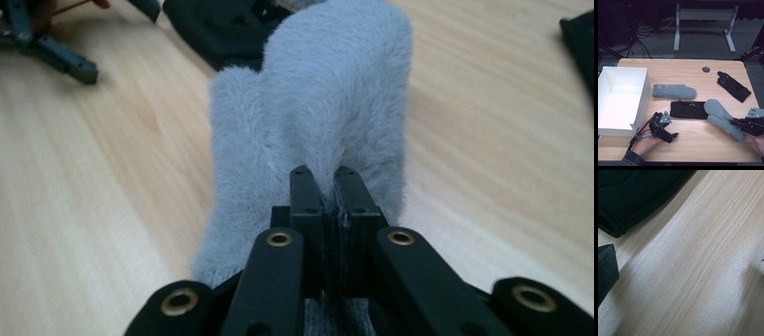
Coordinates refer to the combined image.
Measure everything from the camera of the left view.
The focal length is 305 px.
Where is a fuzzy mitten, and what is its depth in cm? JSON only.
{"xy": [329, 105], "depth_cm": 11.7}
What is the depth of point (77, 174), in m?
0.201
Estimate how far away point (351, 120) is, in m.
0.126
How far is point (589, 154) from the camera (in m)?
0.181
